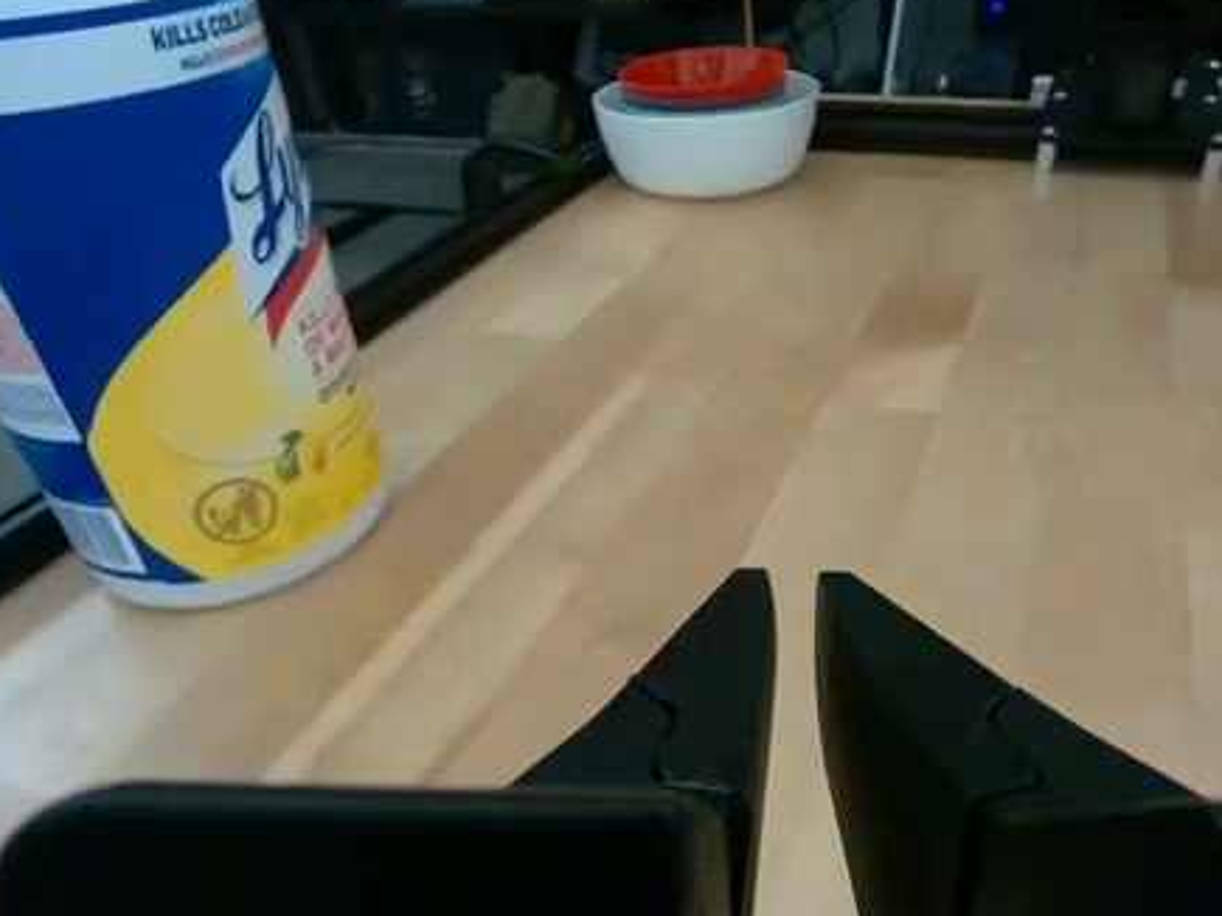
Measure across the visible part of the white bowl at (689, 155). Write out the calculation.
True size ≈ 13.9 cm
Edges: (608, 146), (810, 130)
Size in pixels = √((810 - 608)² + (146 - 130)²) = 203 px
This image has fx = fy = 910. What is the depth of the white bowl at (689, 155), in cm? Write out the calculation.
Distance from the camera = focal length × true size / size in pixels = 910 × 13.9 / 203 = 62.3 cm
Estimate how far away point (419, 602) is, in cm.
30.3
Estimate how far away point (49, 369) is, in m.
0.25
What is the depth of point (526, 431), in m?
0.39
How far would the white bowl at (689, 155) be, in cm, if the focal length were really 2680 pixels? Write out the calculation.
Distance from the camera = focal length × true size / size in pixels = 2680 × 13.9 / 203 = 183.5 cm
